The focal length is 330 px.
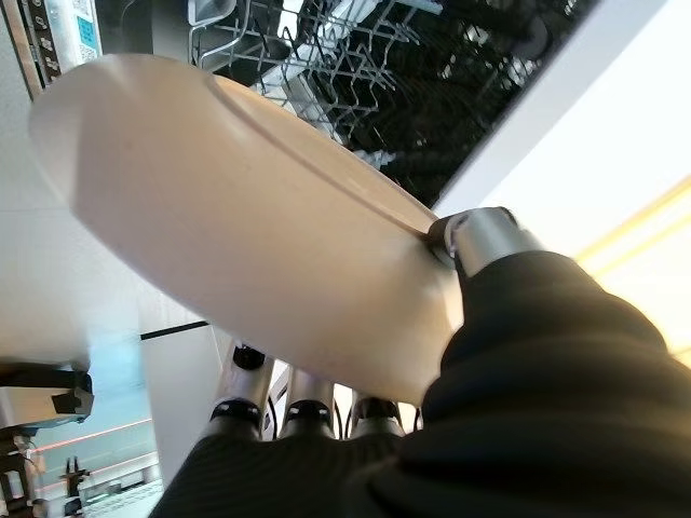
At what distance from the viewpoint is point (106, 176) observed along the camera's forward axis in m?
0.077

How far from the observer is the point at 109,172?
77mm

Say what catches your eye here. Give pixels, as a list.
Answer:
- beige plate (249,216)
